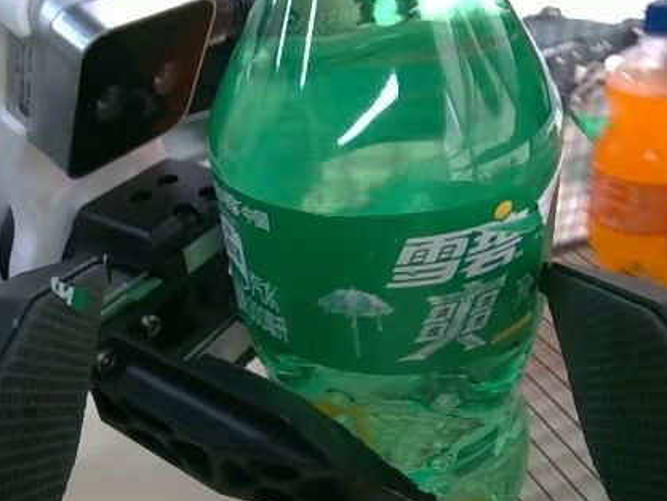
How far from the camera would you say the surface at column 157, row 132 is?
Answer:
14.5 centimeters
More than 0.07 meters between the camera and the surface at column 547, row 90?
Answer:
Yep
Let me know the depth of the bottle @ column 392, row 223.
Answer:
8.7 centimeters
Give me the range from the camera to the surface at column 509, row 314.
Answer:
10.5 centimeters
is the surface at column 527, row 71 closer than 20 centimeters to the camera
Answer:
Yep
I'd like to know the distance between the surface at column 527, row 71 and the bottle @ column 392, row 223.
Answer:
3.0 centimeters
